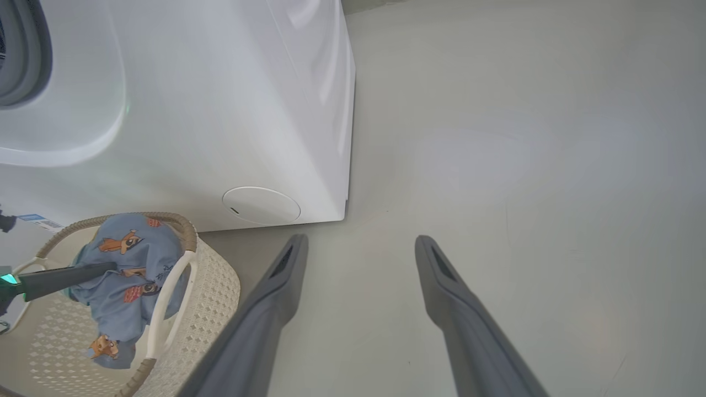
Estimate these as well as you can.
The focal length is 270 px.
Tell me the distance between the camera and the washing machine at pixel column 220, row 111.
Somewhere near 23.7 centimeters.
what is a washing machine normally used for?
it's used for cleaning clothes and other fabrics.
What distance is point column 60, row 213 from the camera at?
41.1 centimeters.
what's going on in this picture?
a dark gripper is holding a blue patterned cloth in a cream basket beside a white front-loading machine on a grey floor, with two more gripper fingers in the foreground.
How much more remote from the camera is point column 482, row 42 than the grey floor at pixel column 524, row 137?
Point column 482, row 42 is farther by 15.8 centimeters.
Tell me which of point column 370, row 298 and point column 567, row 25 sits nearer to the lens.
Point column 370, row 298 is the nearer one.
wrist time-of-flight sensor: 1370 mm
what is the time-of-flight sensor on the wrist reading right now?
it's reading 1370 mm.
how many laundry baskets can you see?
just one
